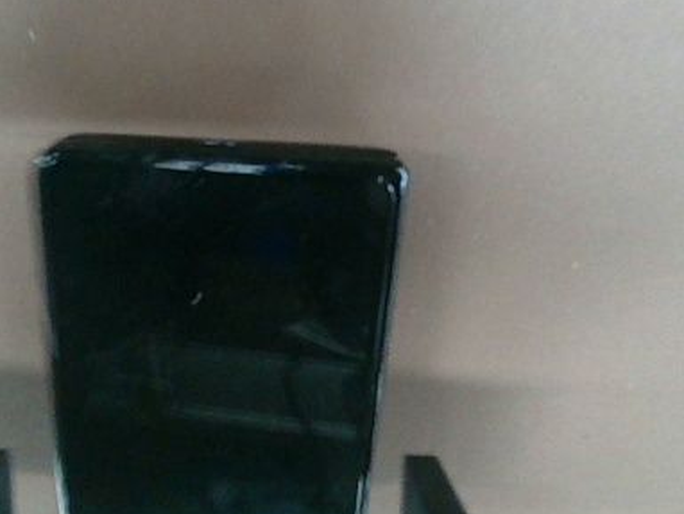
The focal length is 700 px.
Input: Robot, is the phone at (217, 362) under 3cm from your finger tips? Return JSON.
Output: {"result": false}
